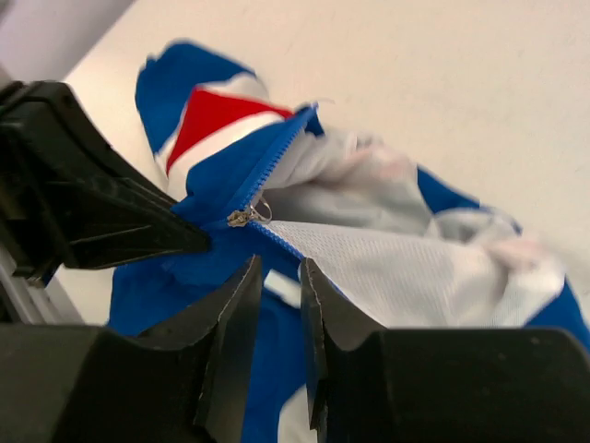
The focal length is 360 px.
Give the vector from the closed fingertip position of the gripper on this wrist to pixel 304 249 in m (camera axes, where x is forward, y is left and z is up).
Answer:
(0.048, -0.011, 0.004)

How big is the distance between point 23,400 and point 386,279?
0.179 meters

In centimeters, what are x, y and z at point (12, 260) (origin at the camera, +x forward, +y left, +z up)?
(19.5, 15.5, -1.8)

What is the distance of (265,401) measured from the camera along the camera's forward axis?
8.64 inches

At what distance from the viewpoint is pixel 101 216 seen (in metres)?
0.207

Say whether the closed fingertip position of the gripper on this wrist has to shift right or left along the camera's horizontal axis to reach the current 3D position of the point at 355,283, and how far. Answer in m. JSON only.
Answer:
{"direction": "right", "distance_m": 0.038}

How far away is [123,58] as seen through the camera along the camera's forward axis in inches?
22.19

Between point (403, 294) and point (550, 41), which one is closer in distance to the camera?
point (403, 294)

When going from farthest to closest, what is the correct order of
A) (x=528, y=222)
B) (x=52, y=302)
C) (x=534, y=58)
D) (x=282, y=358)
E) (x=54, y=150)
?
(x=52, y=302), (x=534, y=58), (x=528, y=222), (x=282, y=358), (x=54, y=150)

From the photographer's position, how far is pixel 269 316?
0.721 ft

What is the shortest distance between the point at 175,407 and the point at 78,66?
28.17 inches

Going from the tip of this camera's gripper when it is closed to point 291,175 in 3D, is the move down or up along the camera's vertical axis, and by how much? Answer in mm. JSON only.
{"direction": "up", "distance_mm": 51}

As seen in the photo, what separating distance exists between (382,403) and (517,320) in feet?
0.634

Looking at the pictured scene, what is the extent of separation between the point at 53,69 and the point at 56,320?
1.492ft

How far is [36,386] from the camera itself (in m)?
0.030

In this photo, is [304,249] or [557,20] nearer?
[304,249]

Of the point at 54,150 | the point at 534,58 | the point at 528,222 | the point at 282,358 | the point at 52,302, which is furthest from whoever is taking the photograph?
the point at 52,302

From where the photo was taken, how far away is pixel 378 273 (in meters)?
0.194

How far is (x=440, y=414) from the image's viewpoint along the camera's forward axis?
0.029 meters

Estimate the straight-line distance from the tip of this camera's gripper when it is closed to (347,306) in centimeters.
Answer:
5.9

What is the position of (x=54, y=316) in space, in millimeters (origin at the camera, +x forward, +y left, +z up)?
(404, 272, -101)

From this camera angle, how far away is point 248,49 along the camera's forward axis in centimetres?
46.2

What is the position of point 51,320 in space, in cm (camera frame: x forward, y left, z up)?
(40.5, 27.7, -10.6)

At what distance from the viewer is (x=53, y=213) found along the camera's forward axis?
0.192m

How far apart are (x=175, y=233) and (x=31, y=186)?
0.251 feet

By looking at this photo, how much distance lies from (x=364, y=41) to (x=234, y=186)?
283 millimetres
